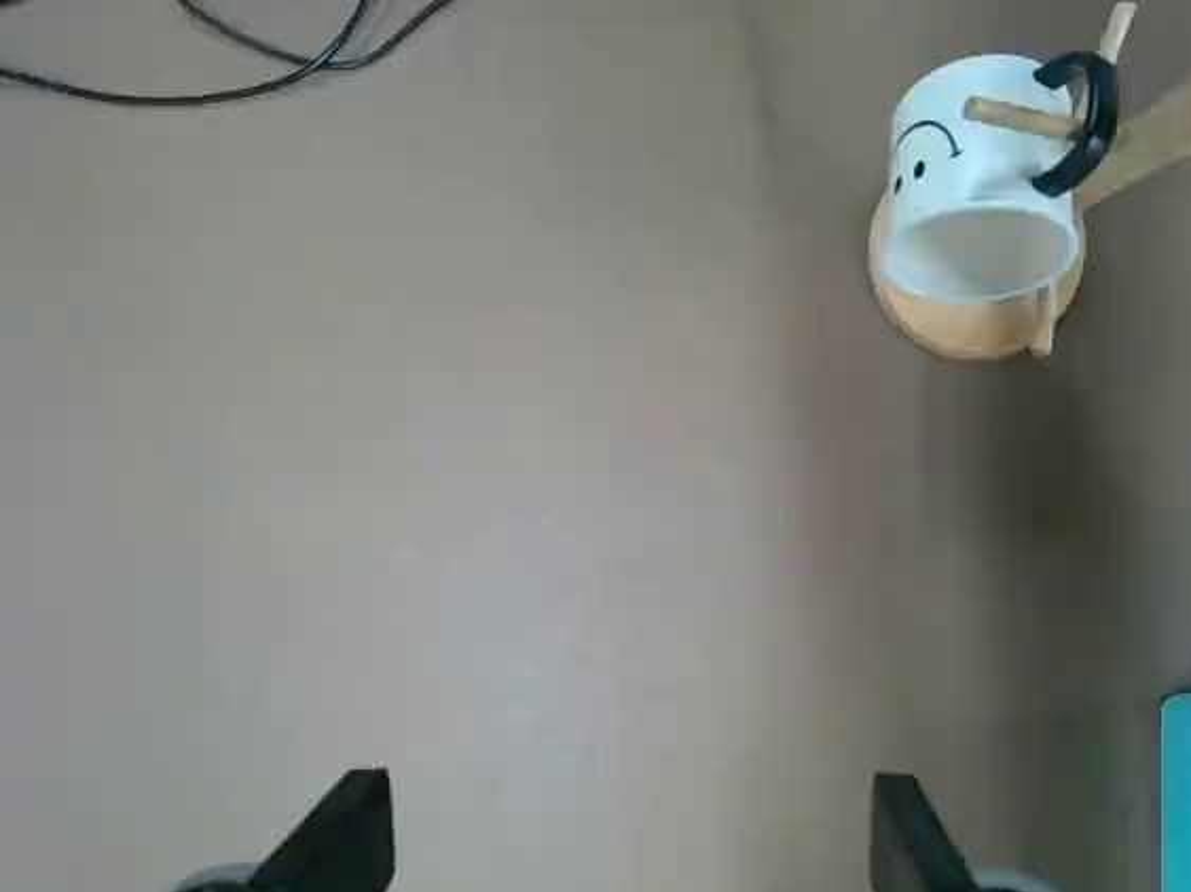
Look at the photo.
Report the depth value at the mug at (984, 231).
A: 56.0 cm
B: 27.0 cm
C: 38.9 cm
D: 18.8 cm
C
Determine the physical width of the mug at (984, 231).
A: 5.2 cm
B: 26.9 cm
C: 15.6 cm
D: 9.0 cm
D
